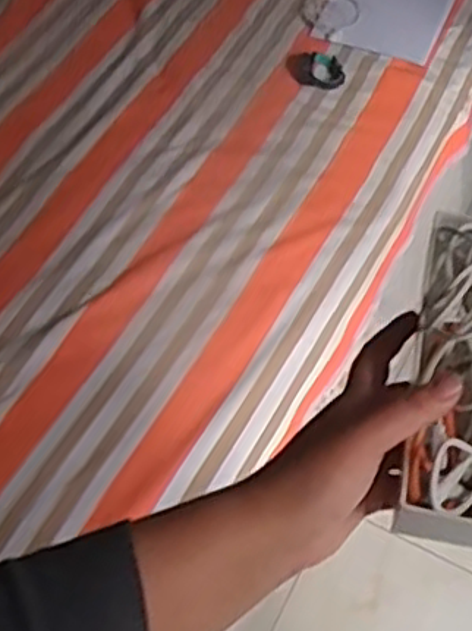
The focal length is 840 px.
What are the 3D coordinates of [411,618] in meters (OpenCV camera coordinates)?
(0.277, 0.466, 1.356)

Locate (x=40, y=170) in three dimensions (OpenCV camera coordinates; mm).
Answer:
(-298, -226, 1313)

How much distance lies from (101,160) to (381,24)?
0.529 m

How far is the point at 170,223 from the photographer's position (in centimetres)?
122.8

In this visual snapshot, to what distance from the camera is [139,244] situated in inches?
48.21

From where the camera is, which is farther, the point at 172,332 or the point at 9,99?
the point at 9,99

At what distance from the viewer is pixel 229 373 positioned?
3.636ft

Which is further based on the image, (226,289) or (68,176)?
(68,176)

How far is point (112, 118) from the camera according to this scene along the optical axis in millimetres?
1348

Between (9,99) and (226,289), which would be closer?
(226,289)

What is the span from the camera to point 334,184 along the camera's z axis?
4.033 feet

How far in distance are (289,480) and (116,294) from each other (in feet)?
2.611

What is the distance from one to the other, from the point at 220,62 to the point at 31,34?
13.36 inches

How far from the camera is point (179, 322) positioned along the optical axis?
115.8cm

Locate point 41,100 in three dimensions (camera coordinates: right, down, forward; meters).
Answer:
(-0.315, -0.354, 1.382)

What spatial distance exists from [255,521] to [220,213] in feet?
2.735

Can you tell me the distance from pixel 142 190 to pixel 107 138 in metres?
0.118

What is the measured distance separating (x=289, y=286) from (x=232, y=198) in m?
0.175

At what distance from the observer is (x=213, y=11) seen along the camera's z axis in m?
1.449

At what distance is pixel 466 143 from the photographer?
136.3 centimetres

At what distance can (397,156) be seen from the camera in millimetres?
1262
